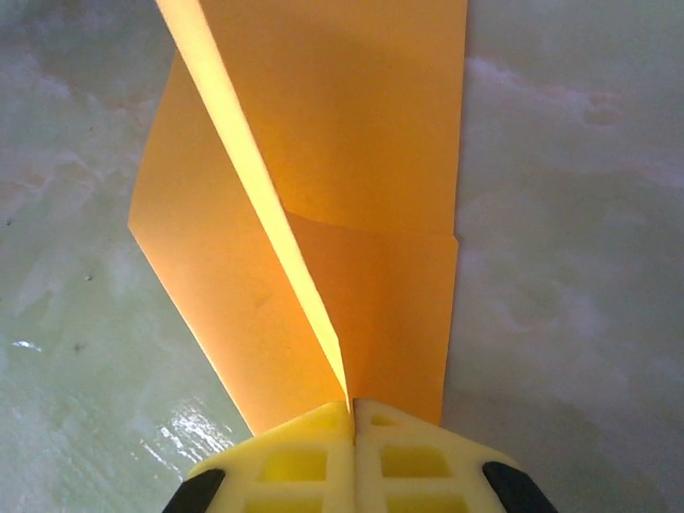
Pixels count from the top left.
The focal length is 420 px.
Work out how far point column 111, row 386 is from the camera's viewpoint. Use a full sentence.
In this image, the depth of point column 111, row 386 is roughly 5 in.

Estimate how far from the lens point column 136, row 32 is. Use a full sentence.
The camera is separated from point column 136, row 32 by 6 in.

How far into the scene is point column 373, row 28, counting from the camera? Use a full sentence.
The picture puts point column 373, row 28 at a depth of 5 in.

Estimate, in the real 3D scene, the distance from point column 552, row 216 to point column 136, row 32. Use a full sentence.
The segment joining point column 552, row 216 and point column 136, row 32 has a length of 6 in.

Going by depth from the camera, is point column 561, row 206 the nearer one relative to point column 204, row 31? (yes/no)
yes

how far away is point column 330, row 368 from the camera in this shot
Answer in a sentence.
The camera's distance to point column 330, row 368 comes out to 4 in.

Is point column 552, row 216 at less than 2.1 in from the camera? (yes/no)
no

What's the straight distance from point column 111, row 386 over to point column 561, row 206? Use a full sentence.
The segment joining point column 111, row 386 and point column 561, row 206 has a length of 5 in.

